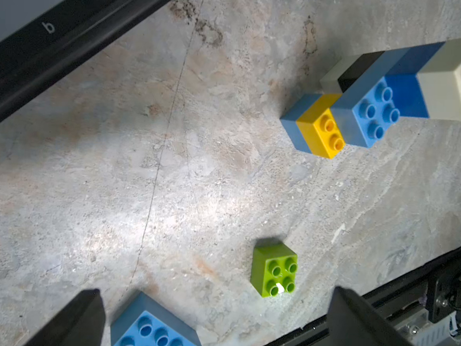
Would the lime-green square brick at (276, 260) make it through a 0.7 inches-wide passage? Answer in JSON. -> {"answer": false}
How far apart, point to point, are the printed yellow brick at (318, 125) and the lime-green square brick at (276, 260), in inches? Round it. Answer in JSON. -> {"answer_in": 4}
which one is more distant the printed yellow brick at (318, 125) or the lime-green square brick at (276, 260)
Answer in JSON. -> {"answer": "lime-green square brick"}
